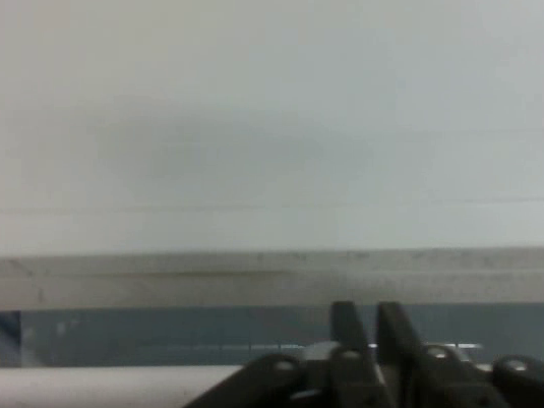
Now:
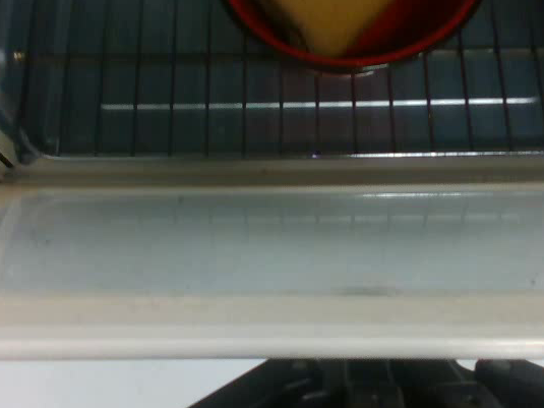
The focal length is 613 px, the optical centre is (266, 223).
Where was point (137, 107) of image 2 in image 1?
[166, 348]
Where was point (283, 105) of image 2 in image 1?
[283, 346]
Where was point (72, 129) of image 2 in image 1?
hidden
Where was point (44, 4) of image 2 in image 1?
hidden
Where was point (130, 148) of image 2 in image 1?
hidden
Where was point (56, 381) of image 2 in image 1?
out of view
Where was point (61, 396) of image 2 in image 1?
out of view
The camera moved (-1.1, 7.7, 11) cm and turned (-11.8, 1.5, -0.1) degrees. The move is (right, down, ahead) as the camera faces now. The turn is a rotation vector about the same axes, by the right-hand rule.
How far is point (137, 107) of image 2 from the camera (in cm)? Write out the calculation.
In image 1: (166, 348)
Lens distortion: small
With the camera's turn undone = (166, 348) rotated by (11.8, -1.5, 0.1) degrees = (151, 220)
Disparity in y = 220 - 107 = 113 px
Pixels from centre = 220 - 223 = -3 px
Depth = (focal length * move down - pixels from centre * move ahead) / disparity = (613 * 7.7 - (-3) * 11) / 113 = (4720.1 - (-33)) / 113 = 4753.1 / 113 = 42.1 cm
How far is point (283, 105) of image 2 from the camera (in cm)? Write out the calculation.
In image 1: (283, 346)
Lens distortion: small
With the camera's turn undone = (283, 346) rotated by (11.8, -1.5, 0.1) degrees = (267, 218)
Disparity in y = 218 - 105 = 113 px
Pixels from centre = 218 - 223 = -5 px
Depth = (focal length * move down - pixels from centre * move ahead) / disparity = (613 * 7.7 - (-5) * 11) / 113 = (4720.1 - (-55)) / 113 = 4775.1 / 113 = 42.3 cm
